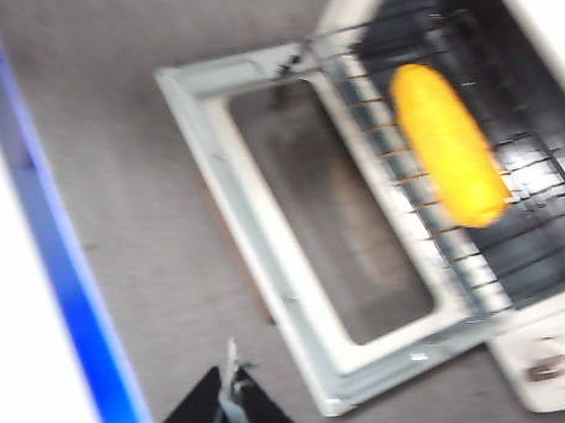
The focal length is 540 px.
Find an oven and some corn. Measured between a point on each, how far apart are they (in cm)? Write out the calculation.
Oven: at (558, 361), depth ≈ 37.7 cm
Corn: at (447, 144), depth ≈ 39.3 cm
Gap across the image ≈ 16.9 cm
Depth gap = 39.3 - 37.7 = 1.6 cm
Distance = sqrt(gap across the image^2 + depth gap^2) = sqrt(16.9^2 + 1.6^2) = 17.0 cm
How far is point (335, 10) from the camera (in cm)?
46.3
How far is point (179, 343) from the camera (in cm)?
40.5
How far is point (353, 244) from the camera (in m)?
0.467
